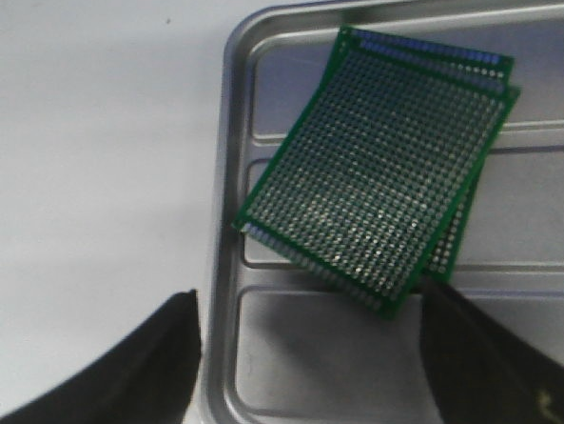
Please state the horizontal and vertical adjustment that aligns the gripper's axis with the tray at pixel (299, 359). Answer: 4 millimeters to the left; 29 millimeters down
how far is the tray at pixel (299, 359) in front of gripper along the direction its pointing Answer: 21 millimeters
